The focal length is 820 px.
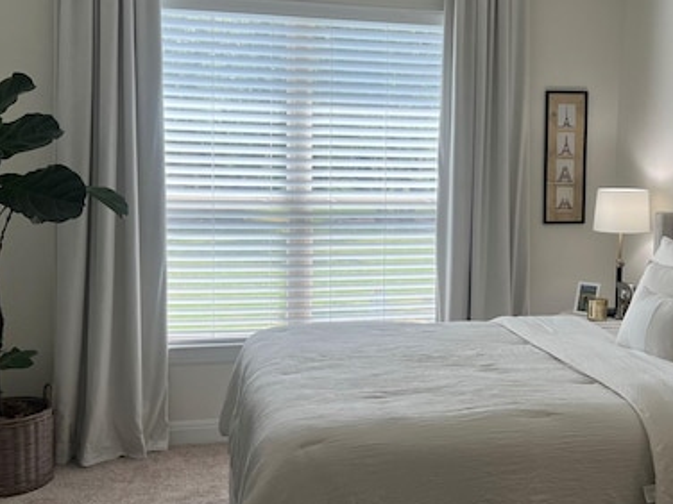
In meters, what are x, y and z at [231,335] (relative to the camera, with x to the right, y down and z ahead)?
(-0.55, 0.44, 4.44)

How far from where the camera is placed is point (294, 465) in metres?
2.10

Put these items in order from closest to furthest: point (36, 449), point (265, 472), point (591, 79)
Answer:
1. point (265, 472)
2. point (36, 449)
3. point (591, 79)

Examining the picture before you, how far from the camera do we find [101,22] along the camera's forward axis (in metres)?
3.99

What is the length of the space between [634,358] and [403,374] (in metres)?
0.82

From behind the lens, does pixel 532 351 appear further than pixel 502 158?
No

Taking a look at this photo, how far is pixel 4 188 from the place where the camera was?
3533mm

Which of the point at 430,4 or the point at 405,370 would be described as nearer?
the point at 405,370

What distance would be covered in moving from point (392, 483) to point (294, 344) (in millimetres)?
1102

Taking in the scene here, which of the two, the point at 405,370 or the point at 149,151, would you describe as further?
the point at 149,151

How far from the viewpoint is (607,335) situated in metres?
3.29

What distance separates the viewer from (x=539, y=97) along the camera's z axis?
4526 millimetres

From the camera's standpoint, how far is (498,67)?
435 cm

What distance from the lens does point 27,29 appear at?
4064 mm

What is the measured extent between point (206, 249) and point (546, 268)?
6.26 ft

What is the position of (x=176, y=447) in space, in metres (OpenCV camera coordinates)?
(-0.81, 1.00, 4.32)

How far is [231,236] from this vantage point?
173 inches

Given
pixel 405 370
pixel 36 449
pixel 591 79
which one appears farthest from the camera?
pixel 591 79

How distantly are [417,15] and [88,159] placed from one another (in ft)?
6.14

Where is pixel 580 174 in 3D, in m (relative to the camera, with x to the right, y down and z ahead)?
(1.41, -0.45, 4.60)

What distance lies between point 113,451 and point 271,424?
213cm

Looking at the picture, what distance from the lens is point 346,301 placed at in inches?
179

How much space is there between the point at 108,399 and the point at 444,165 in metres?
2.08
